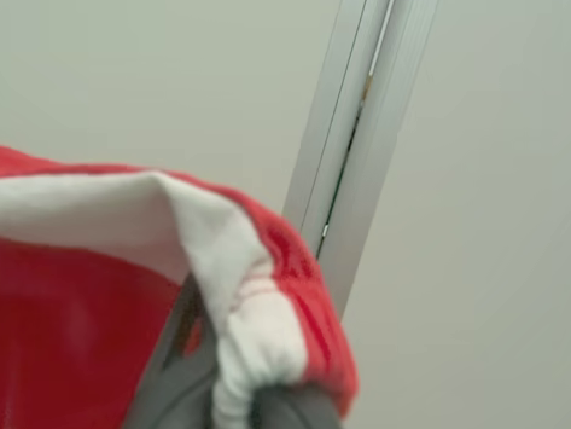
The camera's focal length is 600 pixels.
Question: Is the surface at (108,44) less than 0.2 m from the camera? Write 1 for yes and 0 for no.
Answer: 0

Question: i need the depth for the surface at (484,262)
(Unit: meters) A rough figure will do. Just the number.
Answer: 0.47

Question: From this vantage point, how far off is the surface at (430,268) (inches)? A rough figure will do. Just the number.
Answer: 19

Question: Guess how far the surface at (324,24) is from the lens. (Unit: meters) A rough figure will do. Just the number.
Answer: 0.50

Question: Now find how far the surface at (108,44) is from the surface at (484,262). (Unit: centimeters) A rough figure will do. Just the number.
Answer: 37

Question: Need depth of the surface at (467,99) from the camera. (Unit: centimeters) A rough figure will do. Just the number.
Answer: 48

